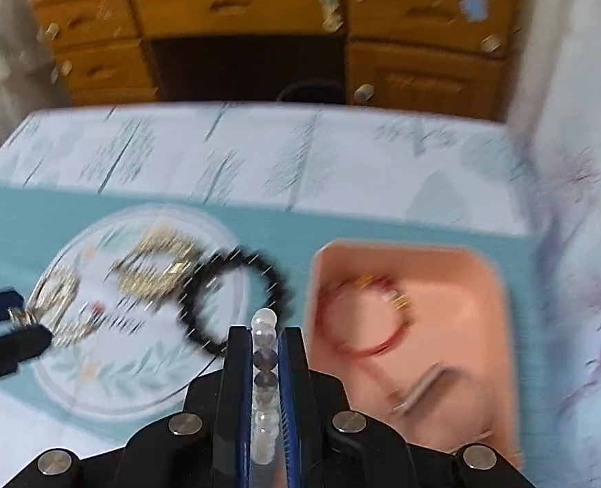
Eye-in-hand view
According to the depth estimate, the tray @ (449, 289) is 31.5cm from the camera.
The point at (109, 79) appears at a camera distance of 103.2cm.
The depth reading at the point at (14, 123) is 107.3cm.
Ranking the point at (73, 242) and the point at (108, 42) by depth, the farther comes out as the point at (108, 42).
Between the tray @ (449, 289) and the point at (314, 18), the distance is 69.8cm.
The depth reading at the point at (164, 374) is 29.3cm.
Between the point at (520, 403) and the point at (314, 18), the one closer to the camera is the point at (520, 403).
